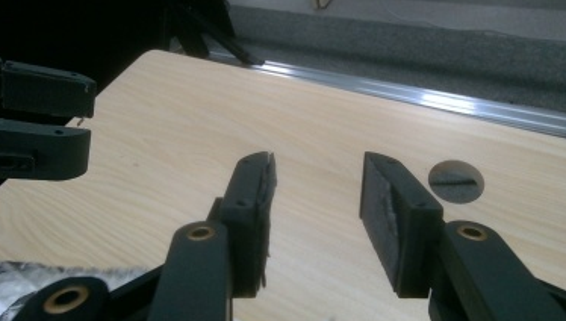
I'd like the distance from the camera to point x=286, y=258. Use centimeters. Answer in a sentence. Point x=286, y=258 sits about 31.2 centimeters away.
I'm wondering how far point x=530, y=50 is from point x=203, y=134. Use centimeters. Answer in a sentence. I'd say 132.2 centimeters.
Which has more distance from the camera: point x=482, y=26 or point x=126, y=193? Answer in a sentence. Point x=482, y=26 lies farther out.
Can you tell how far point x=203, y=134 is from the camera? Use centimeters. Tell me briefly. 43.5 centimeters from the camera.
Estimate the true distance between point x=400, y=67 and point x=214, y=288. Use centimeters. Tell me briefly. Approximately 139.2 centimeters.
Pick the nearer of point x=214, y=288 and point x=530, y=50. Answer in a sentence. It's point x=214, y=288.
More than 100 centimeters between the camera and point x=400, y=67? Yes
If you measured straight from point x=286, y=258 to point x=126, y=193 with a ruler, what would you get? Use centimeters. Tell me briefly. Around 22.4 centimeters.
